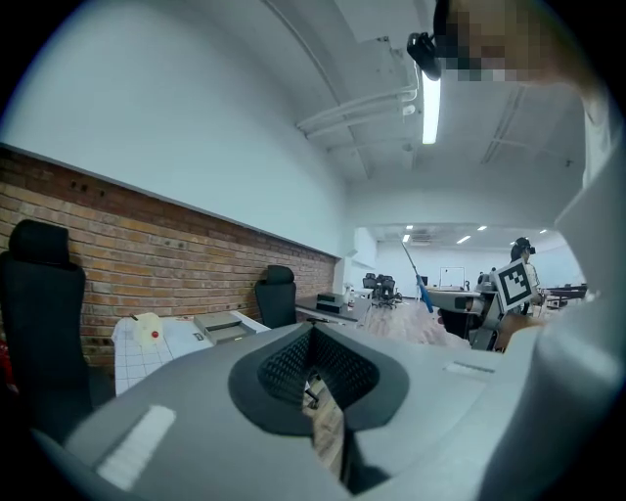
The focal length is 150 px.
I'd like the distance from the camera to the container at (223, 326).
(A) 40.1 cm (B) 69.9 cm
B

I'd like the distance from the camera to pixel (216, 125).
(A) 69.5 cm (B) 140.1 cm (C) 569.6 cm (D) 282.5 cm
A

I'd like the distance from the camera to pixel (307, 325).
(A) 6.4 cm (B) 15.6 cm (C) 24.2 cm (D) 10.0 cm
D

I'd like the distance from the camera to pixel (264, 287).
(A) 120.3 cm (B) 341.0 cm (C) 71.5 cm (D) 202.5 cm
A

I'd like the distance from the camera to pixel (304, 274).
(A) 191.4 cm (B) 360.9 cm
A

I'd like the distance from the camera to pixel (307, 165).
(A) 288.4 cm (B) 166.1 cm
B

